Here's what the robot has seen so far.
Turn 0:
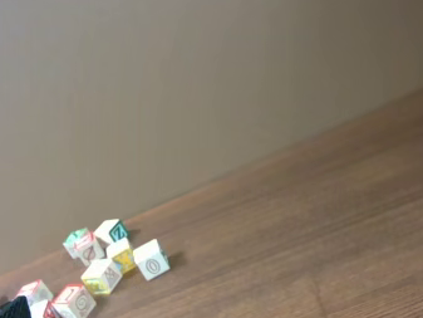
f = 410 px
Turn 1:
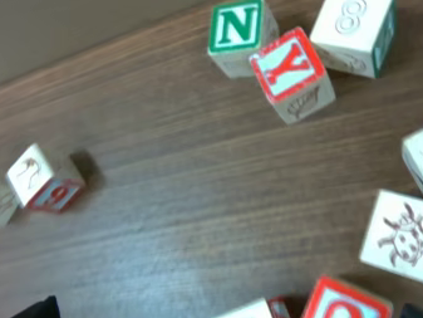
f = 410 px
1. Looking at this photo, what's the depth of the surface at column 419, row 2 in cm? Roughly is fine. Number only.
21
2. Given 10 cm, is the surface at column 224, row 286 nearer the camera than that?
no
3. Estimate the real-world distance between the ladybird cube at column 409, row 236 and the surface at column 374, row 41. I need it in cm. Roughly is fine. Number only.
9
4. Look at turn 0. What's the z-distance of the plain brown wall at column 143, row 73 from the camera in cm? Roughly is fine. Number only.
58
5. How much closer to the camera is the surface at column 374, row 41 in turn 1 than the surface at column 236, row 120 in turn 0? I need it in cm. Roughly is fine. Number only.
43
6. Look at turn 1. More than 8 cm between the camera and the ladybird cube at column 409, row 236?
yes
